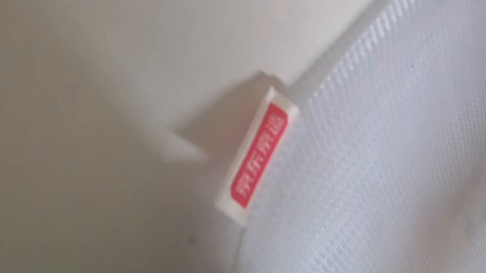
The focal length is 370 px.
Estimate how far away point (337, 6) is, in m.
0.093
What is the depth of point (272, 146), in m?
0.099
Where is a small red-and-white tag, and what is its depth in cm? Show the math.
Location: (277, 111)
Edge pixels: (228, 214), (284, 96)
Size in the image = √((284 − 228)² + (214 − 96)²) = 131 px
Actual size ≈ 3.4 cm
Depth = focal length × actual size / size in the image = 370 × 3.4 / 131 = 9.6 cm
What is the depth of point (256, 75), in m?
0.088
